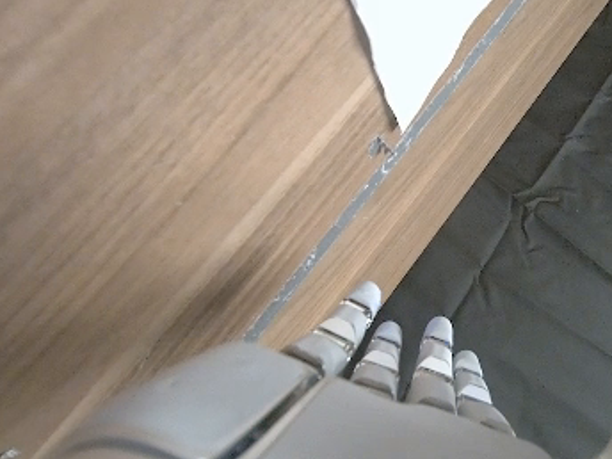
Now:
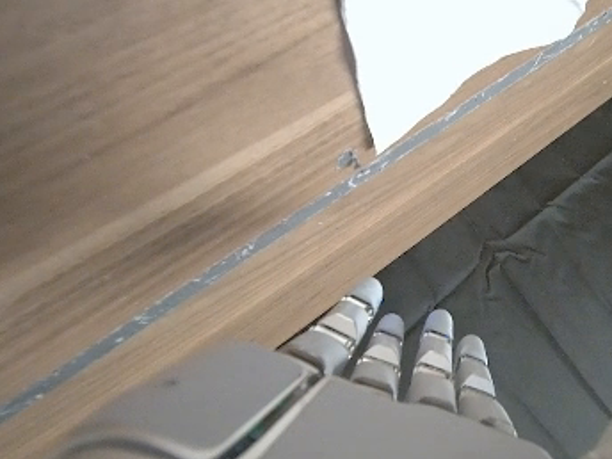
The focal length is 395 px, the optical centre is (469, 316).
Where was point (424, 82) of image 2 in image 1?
[430, 45]
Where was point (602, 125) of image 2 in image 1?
[603, 37]
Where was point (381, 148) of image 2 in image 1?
[404, 126]
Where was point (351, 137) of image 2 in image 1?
[377, 123]
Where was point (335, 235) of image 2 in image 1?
[378, 227]
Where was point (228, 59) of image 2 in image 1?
[268, 76]
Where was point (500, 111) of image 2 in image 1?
[502, 54]
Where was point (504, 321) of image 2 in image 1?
[551, 267]
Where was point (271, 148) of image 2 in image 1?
[314, 154]
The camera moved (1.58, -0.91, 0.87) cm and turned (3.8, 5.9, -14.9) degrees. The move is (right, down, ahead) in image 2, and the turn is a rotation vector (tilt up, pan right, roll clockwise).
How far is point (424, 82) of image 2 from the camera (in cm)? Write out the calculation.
Match in image 1: (430, 45)
Lens distortion: small, but non-square pixels can throw off triangulation
Depth by eye ≈ 22.0 cm
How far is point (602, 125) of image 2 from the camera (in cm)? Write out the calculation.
Match in image 1: (603, 37)
Lens distortion: small, but non-square pixels can throw off triangulation
Depth by eye ≈ 64.3 cm
